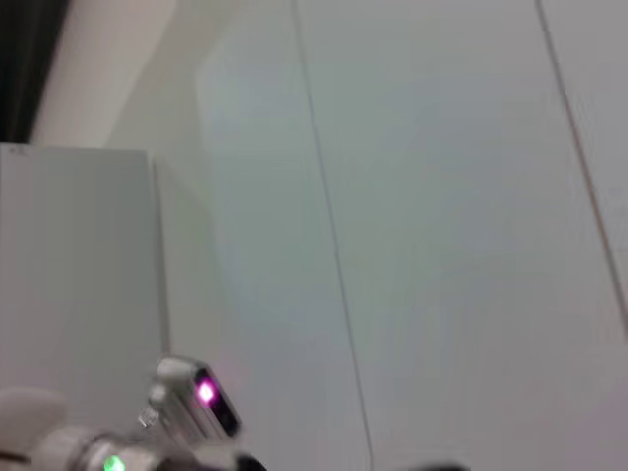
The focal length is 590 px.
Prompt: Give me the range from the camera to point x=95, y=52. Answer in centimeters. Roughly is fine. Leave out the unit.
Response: 197

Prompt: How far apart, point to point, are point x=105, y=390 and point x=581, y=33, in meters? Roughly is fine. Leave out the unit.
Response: 1.20

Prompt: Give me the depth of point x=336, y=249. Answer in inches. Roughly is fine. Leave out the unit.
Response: 29

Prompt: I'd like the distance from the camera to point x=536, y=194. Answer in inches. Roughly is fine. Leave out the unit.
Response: 19

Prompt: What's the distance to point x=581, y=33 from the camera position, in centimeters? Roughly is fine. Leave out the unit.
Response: 46

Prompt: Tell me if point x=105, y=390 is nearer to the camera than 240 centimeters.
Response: Yes.

